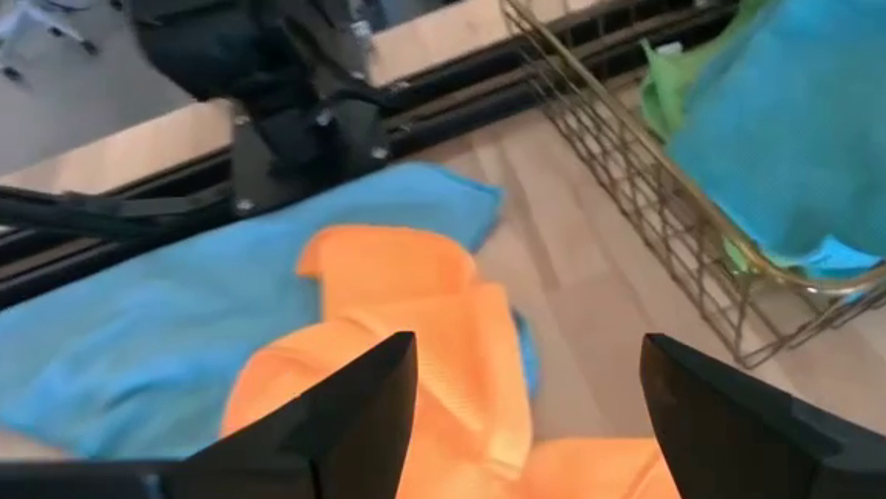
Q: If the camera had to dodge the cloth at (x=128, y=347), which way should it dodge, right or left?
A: right
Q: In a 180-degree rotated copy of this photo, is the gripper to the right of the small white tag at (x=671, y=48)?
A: yes
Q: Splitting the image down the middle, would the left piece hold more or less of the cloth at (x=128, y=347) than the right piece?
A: more
